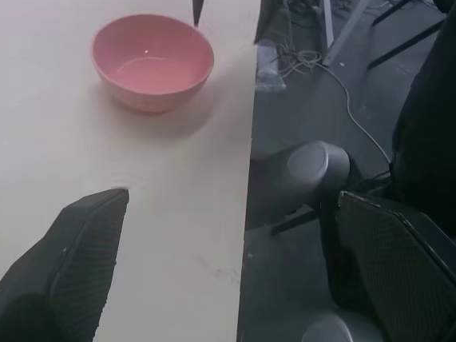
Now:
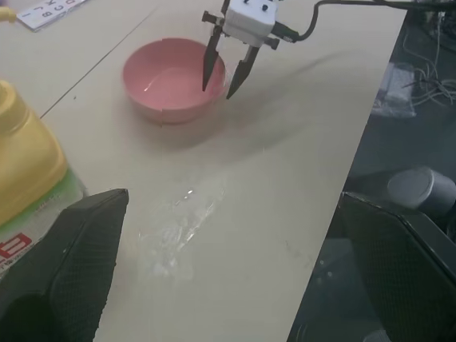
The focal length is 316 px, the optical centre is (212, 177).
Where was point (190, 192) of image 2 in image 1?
hidden
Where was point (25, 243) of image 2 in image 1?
out of view
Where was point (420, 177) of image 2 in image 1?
[316, 152]
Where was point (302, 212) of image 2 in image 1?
[214, 223]
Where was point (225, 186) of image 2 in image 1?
hidden
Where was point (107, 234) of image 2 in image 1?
on the gripper
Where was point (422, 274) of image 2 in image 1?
on the gripper
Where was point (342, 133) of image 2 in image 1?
[234, 121]
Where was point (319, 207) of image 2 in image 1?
[231, 212]
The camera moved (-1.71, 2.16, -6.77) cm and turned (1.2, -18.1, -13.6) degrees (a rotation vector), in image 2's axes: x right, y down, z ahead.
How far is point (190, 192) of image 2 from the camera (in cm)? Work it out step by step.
In image 1: hidden, so can't triangulate
Estimated depth ~ 36.6 cm
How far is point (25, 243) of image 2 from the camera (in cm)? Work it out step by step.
In image 1: out of view, so can't triangulate
Estimated depth ~ 23.7 cm
